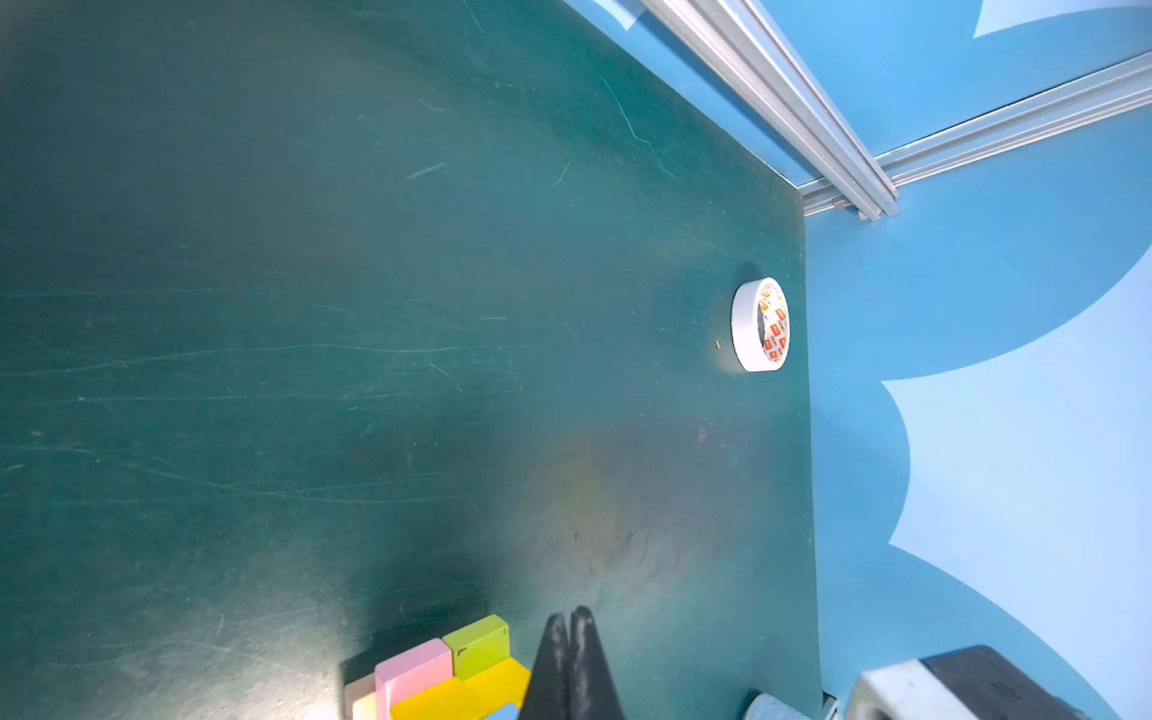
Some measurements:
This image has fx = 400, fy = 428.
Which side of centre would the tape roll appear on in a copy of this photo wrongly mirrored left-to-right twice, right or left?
Right
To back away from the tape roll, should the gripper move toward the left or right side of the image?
Left
